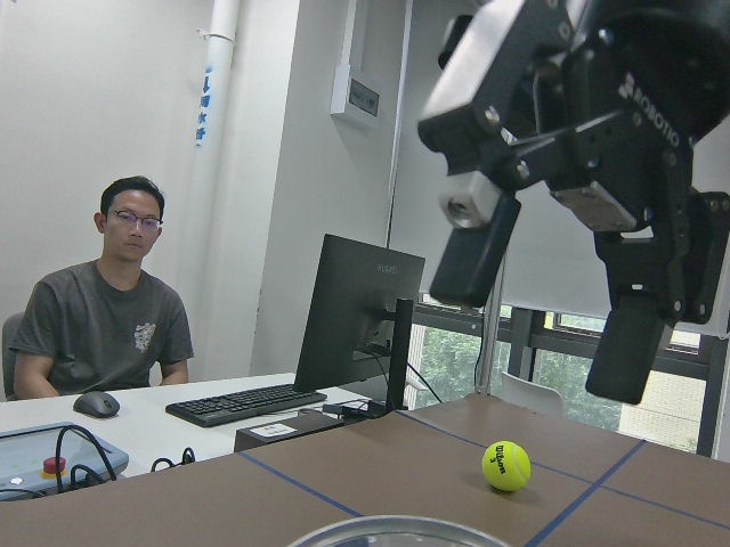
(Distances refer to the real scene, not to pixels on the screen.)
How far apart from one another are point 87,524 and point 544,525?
0.52 meters

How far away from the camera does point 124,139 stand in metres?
2.35

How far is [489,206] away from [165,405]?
1.26 metres

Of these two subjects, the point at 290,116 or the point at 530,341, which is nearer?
the point at 290,116

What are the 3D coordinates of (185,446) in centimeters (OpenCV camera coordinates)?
(-34.9, 33.2, 102.9)

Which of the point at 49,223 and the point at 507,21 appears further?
the point at 49,223

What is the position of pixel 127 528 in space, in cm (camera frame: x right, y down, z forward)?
(-23.8, 25.3, 52.8)

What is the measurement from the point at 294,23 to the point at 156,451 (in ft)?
6.62

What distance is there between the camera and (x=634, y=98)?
7.64 inches

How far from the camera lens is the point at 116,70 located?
229.0 centimetres

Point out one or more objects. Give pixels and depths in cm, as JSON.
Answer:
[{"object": "operator", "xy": [115, 308], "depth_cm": 159.0}]

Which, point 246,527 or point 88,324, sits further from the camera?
point 88,324

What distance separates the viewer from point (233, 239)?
246.6 centimetres

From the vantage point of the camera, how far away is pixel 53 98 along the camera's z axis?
2.11 metres

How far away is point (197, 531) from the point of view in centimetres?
54.1

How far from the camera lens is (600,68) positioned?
184 mm

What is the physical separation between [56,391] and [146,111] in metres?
1.43

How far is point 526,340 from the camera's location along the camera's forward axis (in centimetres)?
265.0
